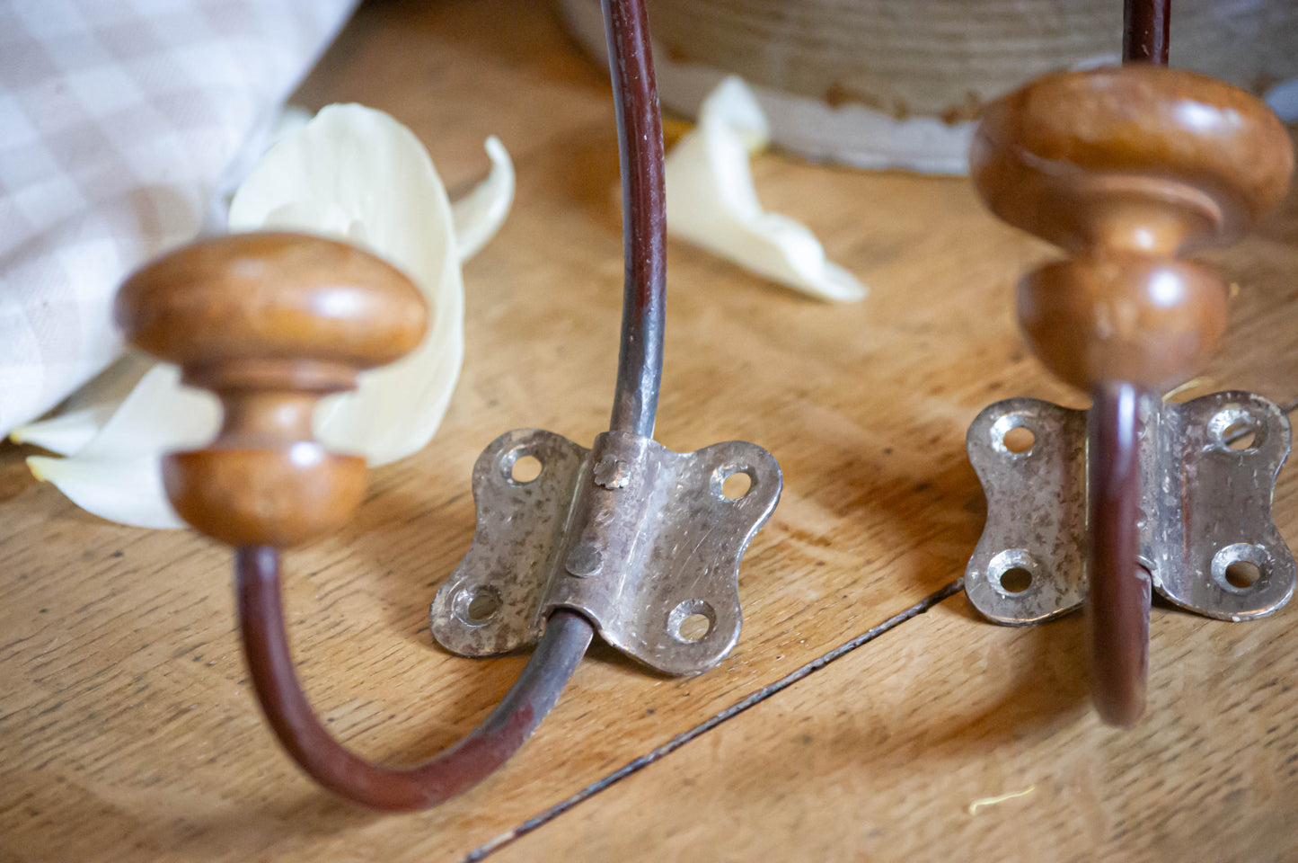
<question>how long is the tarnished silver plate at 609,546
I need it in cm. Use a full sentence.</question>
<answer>Based on the photo, the length of the tarnished silver plate at 609,546 is estimated at 5.3 centimetres.</answer>
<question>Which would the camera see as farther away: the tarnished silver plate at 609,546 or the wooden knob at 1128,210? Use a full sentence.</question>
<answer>Between the tarnished silver plate at 609,546 and the wooden knob at 1128,210, the greater distance from the camera belongs to the tarnished silver plate.</answer>
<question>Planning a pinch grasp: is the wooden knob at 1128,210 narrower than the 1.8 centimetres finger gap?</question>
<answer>no</answer>
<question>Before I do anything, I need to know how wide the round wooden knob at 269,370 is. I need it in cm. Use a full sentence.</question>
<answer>The real-world width of the round wooden knob at 269,370 is close to 3.5 centimetres.</answer>
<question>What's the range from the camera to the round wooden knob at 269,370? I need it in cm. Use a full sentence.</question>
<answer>Looking through the camera, the round wooden knob at 269,370 is about 16.5 centimetres away.</answer>
